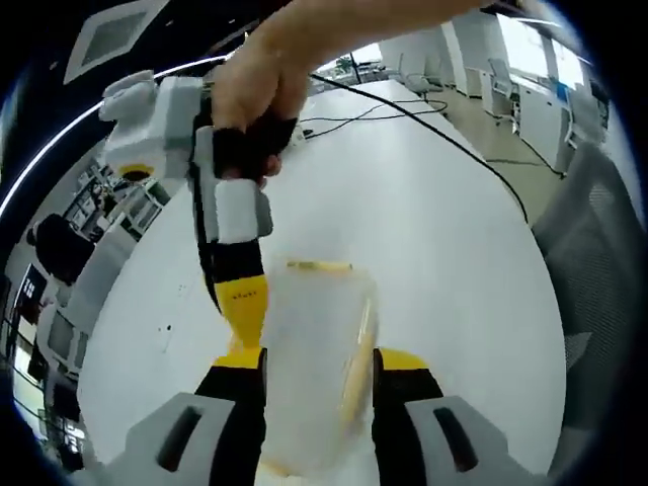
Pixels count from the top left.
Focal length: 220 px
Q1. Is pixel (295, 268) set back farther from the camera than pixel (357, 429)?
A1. Yes

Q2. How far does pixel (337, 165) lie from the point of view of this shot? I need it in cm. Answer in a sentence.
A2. Pixel (337, 165) has a depth from the camera of 44 centimeters.

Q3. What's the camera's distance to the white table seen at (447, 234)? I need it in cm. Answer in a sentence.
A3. In this image, the depth of the white table seen at (447, 234) is roughly 24 centimeters.

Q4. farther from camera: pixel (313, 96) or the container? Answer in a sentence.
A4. Between pixel (313, 96) and the container, the one lying at greater depth is pixel (313, 96).

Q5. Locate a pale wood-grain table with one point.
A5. I can't see the pale wood-grain table here.

